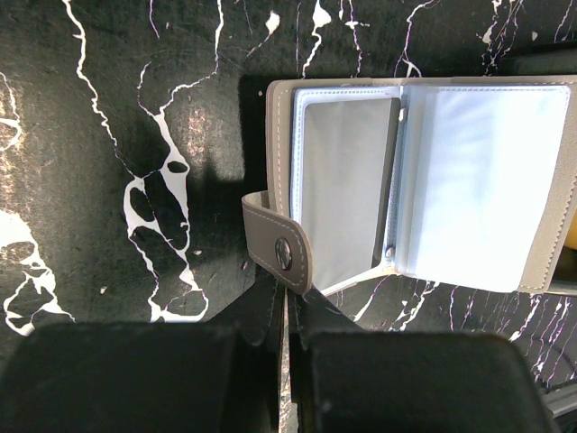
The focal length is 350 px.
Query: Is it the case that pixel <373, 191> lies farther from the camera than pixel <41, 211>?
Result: yes
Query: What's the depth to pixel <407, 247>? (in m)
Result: 0.18 meters
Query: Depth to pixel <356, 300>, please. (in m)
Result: 0.20 meters
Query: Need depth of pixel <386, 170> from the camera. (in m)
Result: 0.16 meters
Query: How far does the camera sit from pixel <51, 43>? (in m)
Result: 0.11 meters
